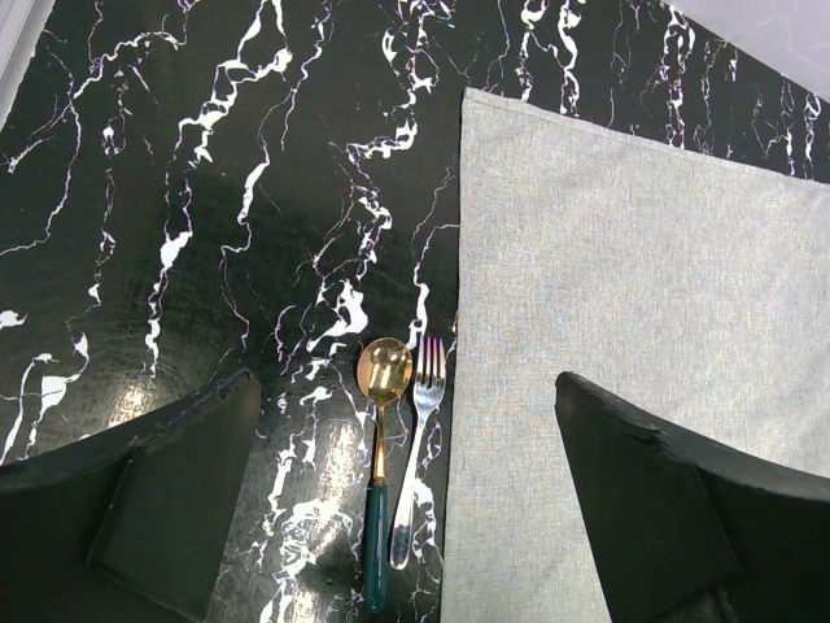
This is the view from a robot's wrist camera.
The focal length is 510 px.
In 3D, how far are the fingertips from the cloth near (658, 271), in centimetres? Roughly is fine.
about 41 cm
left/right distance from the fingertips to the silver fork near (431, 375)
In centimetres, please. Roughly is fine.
1 cm right
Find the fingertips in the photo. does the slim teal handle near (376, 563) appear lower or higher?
lower
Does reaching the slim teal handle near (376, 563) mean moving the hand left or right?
left
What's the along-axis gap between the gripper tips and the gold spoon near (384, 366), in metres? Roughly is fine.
about 0.12 m
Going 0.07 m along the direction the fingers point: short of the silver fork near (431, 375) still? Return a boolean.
true
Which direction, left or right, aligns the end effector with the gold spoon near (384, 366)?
left
